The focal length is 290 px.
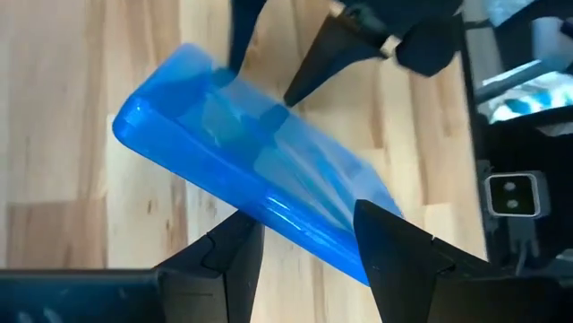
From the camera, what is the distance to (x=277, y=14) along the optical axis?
22.3cm

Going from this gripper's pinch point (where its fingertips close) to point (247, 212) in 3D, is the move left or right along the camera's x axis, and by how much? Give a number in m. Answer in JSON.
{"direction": "left", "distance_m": 0.023}

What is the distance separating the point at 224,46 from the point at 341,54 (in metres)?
0.083

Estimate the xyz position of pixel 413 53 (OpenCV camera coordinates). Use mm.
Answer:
(77, -69, 179)

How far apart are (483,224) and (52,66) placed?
15.31 inches

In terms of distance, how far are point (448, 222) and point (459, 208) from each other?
0.076 feet

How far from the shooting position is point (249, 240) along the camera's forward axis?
7.6cm

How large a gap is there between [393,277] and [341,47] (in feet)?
0.451

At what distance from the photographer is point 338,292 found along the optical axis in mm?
217

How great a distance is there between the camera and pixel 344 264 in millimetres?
103

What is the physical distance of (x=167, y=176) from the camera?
0.569 ft

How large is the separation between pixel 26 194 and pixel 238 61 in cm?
14.0

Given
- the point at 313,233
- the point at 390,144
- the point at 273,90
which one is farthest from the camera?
the point at 390,144

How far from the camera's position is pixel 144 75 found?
174 mm

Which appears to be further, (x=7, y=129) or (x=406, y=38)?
(x=406, y=38)

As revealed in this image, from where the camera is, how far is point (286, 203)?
9.4 centimetres

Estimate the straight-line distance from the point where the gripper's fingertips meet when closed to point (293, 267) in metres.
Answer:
0.107

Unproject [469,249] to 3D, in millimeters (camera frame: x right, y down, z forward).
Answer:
(185, 87, 294)

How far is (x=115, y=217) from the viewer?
0.158 meters

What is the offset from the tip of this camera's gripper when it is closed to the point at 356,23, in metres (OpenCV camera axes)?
(0.030, -0.103, 0.062)

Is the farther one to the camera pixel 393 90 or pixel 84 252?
pixel 393 90

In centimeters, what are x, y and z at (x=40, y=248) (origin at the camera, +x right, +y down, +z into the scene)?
(-12.3, 4.1, 14.3)

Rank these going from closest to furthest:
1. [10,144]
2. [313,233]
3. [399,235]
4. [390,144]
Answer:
[399,235], [313,233], [10,144], [390,144]

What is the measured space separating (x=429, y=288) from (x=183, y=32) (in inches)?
7.74

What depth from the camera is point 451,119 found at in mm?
309

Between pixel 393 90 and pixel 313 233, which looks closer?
pixel 313 233

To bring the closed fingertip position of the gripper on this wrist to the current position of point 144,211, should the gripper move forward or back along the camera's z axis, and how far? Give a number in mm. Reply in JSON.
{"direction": "forward", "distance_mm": 56}
